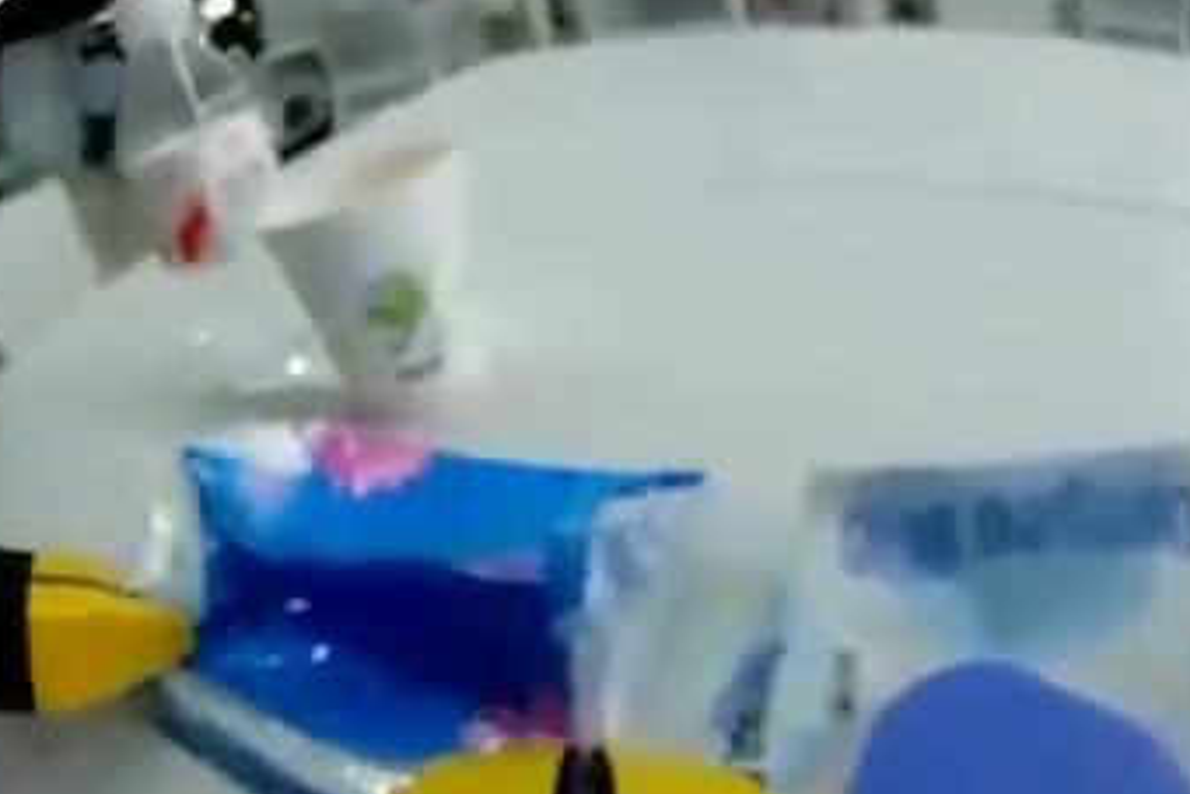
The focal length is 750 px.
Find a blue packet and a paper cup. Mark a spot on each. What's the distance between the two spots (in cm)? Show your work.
Blue packet: at (414, 596), depth ~ 15.2 cm
Paper cup: at (376, 274), depth ~ 22.5 cm
Difference in the image plane ~ 8.8 cm
Depth difference = 22.5 - 15.2 = 7.3 cm
Straight-line distance = sqrt(difference in the image plane**2 + depth difference**2) = sqrt(8.8**2 + 7.3**2) = 11.4 cm
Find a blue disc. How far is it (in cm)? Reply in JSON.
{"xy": [1009, 771], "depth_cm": 10.5}
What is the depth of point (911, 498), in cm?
15.8
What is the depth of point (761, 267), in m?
0.302
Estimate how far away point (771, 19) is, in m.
2.033
